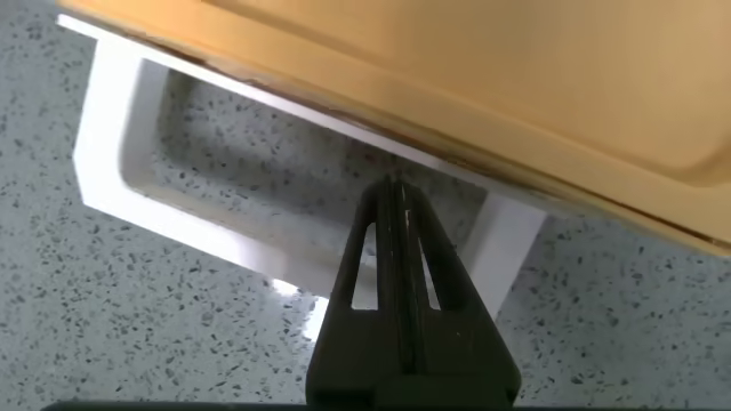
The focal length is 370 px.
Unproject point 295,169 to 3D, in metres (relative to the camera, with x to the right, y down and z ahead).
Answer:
(-0.029, -0.017, 0.157)

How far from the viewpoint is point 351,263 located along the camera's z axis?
91mm

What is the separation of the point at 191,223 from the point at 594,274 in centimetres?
16.0

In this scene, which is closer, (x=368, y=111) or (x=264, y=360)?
(x=368, y=111)

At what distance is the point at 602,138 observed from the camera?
2.94 inches

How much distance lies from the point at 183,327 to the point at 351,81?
0.497 ft

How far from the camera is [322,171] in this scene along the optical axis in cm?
15.7

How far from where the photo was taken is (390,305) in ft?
0.247

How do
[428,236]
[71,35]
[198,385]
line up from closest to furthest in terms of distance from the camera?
[428,236], [71,35], [198,385]

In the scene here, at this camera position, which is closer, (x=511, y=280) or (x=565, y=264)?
(x=511, y=280)

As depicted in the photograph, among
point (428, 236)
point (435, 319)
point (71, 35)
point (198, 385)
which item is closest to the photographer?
point (435, 319)

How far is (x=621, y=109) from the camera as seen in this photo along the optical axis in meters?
0.074

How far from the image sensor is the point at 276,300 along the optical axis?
0.549ft

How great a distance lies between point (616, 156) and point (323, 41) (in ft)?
0.210

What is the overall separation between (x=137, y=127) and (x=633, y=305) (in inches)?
8.09

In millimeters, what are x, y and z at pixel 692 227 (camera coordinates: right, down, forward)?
(67, 4, 75)

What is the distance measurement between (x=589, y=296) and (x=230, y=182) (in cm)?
16.2

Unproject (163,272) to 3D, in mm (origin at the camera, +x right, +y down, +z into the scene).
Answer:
(-91, 29, 169)

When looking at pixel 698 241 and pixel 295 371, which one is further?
pixel 295 371

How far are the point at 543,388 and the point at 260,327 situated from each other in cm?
13.1

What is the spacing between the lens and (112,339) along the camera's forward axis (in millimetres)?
176

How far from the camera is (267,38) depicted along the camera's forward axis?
74 millimetres

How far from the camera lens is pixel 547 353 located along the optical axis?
164 millimetres
